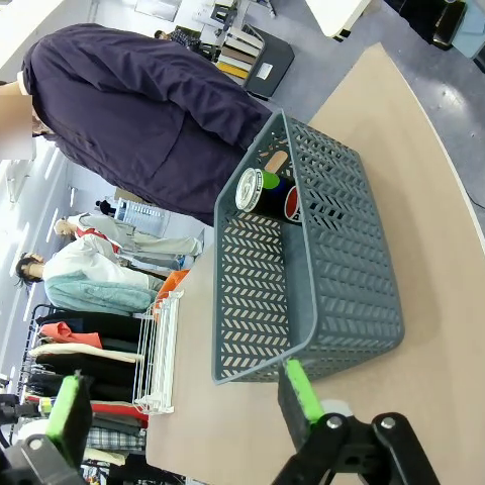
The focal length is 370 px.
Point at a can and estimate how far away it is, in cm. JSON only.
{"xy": [268, 194], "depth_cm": 51.9}
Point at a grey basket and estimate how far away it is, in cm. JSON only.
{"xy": [324, 265], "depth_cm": 32.1}
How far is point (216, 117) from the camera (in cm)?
67.7
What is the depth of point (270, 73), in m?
2.56
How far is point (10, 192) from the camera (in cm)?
367.3
